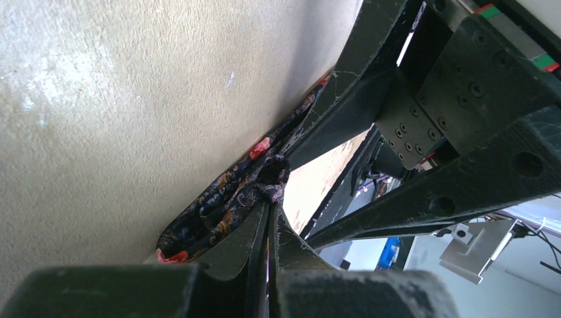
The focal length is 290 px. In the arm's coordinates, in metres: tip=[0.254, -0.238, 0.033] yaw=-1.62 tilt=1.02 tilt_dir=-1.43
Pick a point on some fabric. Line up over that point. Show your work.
Fabric: at (252, 182)
Where the gripper would land: (239, 192)
Offset right in the image: about 0.004 m
Offset up in the image: about 0.007 m
Image right, in the arm's axes = (cos(yaw), sin(yaw)) = (cos(-1.62), sin(-1.62)) = (-0.049, -0.999)
Image up, in the arm's axes = (-sin(yaw), cos(yaw)) = (0.999, -0.049)
Move = offset right * image right + offset up * image up = 0.004 * (-0.049, -0.999) + 0.007 * (0.999, -0.049) = (0.007, -0.004) m
New position = tip + move = (0.254, -0.238) + (0.007, -0.004) = (0.261, -0.242) m
Distance to move = sqrt(0.007^2 + (-0.004)^2) = 0.008 m
Lined up to begin with (within 0.02 m)? 0.008 < 0.02, so yes
